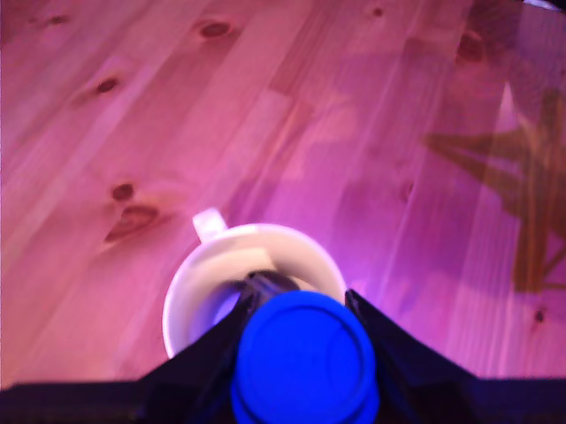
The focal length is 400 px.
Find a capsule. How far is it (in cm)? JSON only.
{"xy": [305, 358], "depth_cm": 8.5}
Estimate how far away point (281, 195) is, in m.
0.29
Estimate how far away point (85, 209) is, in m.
0.28
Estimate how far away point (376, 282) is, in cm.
26.5
